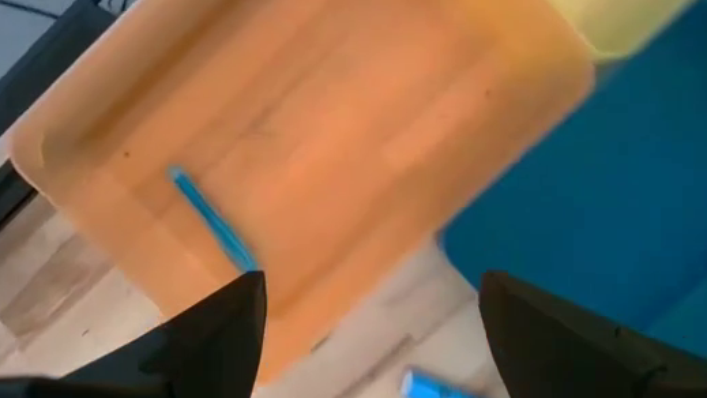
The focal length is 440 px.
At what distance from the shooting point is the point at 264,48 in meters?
0.283

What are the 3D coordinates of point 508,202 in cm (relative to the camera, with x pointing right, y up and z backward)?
(10.4, -0.2, -30.1)

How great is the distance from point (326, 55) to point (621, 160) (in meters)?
0.211

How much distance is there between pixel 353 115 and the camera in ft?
0.951

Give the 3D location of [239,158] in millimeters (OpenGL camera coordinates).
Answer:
(-75, 26, -287)

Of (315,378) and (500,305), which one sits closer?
(500,305)

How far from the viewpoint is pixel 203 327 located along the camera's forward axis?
0.072 m

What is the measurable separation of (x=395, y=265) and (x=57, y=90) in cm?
21.4

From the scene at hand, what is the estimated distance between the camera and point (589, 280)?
1.014 ft

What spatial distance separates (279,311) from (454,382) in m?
0.133

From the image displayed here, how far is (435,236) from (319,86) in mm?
125

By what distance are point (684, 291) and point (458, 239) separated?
16.7 centimetres

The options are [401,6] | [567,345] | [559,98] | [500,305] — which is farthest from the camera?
[401,6]

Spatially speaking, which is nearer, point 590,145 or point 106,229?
point 106,229

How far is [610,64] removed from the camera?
0.234 metres

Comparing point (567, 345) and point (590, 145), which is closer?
point (567, 345)

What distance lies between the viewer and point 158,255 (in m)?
0.284

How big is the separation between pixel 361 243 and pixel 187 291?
0.120 metres

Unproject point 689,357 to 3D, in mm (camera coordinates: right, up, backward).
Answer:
(50, -23, -65)

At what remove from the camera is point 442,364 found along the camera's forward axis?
1.006 ft

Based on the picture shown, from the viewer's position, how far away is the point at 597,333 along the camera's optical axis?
0.072 m

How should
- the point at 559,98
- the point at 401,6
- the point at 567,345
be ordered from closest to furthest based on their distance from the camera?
the point at 567,345 < the point at 559,98 < the point at 401,6

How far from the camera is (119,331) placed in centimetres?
29.0
